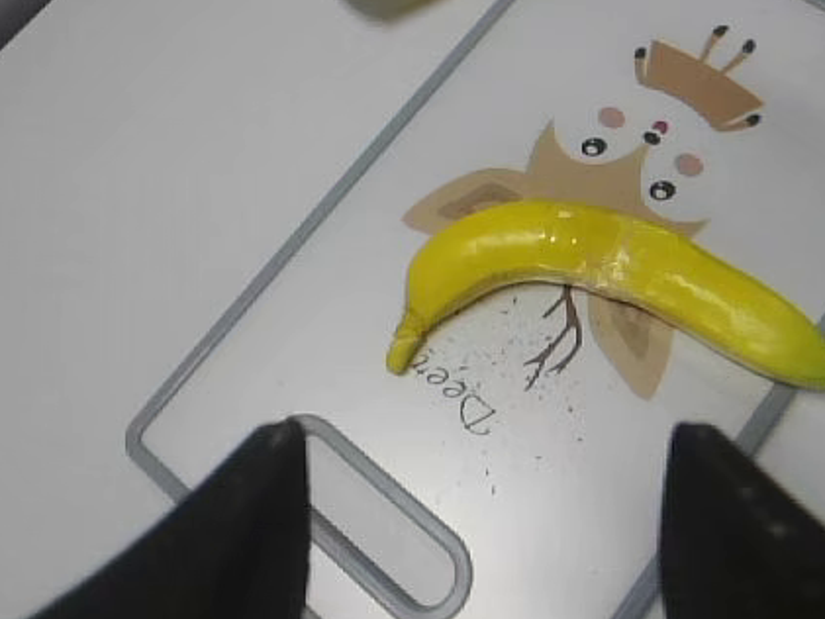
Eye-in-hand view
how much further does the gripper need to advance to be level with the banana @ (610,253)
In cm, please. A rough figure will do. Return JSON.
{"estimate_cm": 27}
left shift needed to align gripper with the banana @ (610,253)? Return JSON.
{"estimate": false}
